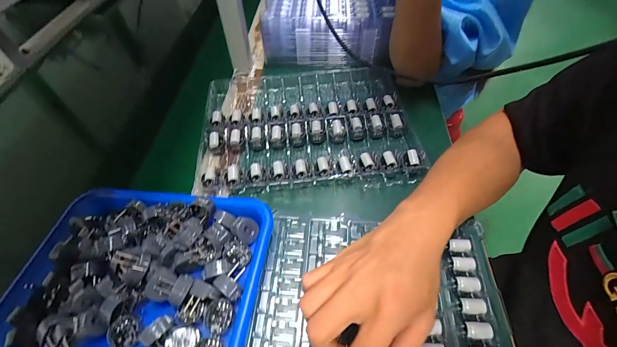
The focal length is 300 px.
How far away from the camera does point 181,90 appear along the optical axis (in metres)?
1.023

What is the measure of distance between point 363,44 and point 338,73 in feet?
0.209

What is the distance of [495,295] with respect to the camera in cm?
27.1

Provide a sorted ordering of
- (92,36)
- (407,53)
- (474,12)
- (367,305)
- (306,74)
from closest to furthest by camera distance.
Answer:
(367,305) < (474,12) < (407,53) < (306,74) < (92,36)

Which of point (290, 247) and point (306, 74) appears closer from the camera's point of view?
point (290, 247)

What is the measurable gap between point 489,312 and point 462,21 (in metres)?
0.334

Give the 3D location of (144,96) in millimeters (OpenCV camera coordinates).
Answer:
(-583, -274, 1055)

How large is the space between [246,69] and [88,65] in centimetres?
75.5

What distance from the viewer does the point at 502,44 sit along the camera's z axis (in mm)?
412

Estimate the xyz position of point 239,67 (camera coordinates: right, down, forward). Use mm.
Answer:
(-119, -182, 507)

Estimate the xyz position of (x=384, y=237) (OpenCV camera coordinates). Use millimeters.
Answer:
(63, 52, 245)

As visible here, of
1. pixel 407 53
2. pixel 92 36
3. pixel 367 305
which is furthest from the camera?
pixel 92 36

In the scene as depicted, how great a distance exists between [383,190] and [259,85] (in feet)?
0.884

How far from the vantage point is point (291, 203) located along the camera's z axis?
14.55 inches

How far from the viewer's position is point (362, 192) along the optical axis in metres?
0.367

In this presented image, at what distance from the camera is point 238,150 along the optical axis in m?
0.406

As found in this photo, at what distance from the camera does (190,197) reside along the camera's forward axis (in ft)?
1.084

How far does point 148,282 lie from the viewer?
0.895ft

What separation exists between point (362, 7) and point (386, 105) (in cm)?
18.4

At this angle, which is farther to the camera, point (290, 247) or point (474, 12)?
point (474, 12)

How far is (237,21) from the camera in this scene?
0.438 m

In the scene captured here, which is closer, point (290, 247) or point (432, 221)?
point (432, 221)

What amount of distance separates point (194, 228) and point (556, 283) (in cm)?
36.0
